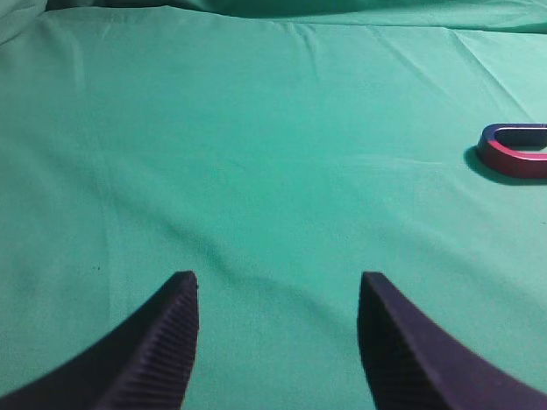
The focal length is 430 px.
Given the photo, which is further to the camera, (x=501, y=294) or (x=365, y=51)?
(x=365, y=51)

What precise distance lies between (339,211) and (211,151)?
11.6 cm

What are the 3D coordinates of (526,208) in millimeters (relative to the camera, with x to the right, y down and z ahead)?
(179, 3, 308)

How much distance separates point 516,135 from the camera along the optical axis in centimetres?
35.7

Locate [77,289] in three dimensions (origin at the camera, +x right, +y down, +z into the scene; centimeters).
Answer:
(-10.7, 4.6, 23.9)

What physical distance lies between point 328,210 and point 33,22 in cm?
45.1

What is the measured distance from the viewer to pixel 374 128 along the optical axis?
38.0 cm

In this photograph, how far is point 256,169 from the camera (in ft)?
1.077

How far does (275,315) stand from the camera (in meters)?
0.233

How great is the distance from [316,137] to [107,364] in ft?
1.010

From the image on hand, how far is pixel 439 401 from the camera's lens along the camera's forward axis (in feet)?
0.220

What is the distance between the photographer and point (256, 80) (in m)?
0.439

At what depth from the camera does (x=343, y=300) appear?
0.795 ft

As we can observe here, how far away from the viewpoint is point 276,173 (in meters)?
0.326

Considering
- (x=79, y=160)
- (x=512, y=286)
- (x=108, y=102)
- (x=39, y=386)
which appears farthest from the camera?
(x=108, y=102)

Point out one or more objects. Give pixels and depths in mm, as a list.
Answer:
- red magnet (517, 153): 332 mm

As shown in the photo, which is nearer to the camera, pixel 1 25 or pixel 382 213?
pixel 382 213

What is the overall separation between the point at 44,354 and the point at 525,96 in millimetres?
469
